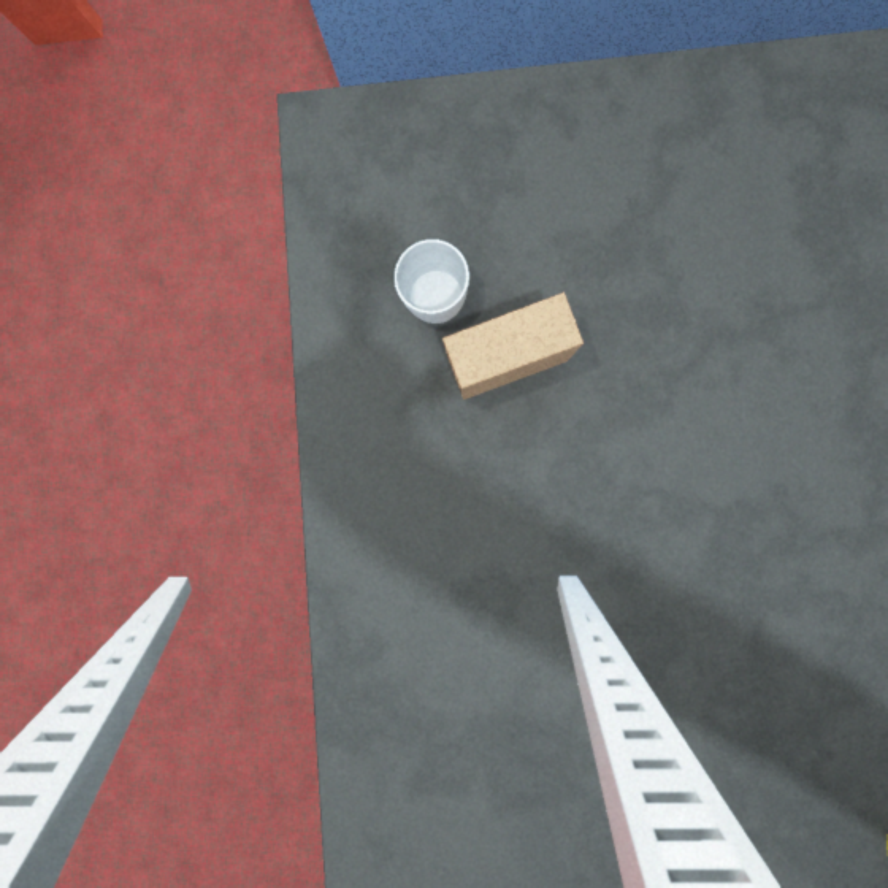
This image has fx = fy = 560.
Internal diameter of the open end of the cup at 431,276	2.2 inches
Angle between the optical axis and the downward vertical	4 deg
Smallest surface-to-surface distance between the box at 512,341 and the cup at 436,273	0.9 inches
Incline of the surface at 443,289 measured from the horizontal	0 deg
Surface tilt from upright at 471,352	90 deg
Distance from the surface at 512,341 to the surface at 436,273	4.7 inches
